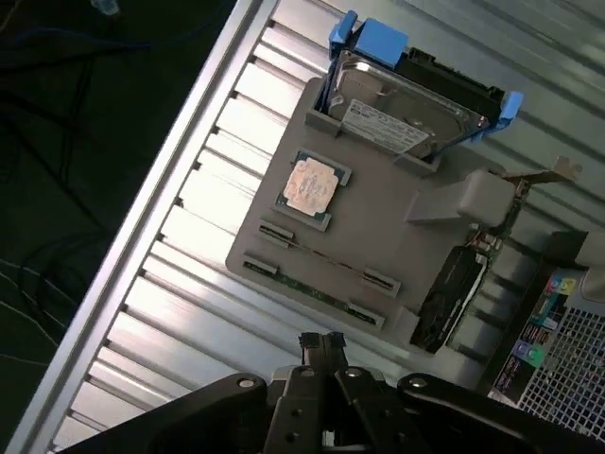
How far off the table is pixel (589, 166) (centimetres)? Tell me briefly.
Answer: It's 0.0 cm up.
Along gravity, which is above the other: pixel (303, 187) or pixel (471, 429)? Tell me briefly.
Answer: It's pixel (471, 429).
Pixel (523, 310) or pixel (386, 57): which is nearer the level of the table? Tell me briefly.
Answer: Pixel (523, 310) is lower.
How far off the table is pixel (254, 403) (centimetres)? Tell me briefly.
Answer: Its height is 27.5 cm.
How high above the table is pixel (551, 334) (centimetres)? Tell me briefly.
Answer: Its height is 5.3 cm.
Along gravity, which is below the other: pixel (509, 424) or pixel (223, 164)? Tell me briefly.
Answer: Pixel (223, 164) is lower.
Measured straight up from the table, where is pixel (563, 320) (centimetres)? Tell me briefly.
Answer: It's 5.7 cm up.
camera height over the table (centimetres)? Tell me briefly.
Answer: The camera is at 37.1 cm.
